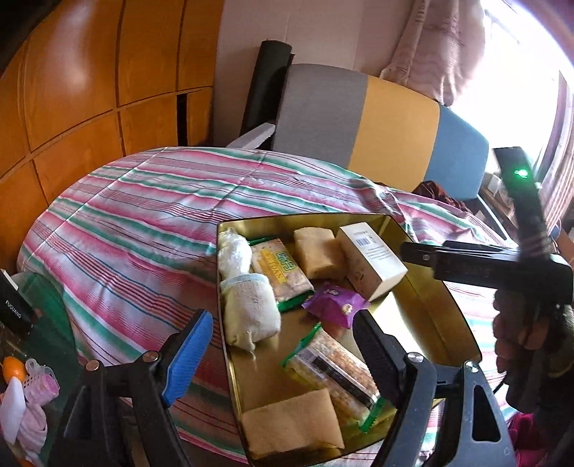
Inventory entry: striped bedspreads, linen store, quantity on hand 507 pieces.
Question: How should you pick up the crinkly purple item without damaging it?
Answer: Gently, with a light grip

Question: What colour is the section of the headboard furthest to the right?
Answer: Blue

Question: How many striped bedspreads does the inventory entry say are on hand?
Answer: The entry lists 507 pieces on hand.

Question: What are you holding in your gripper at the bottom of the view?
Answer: Nothing

Question: Is the purple packet at (335,304) nearer than 170 mm to the camera or not? (Y/N)
Answer: N

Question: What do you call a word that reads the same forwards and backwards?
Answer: It is called a palindrome.

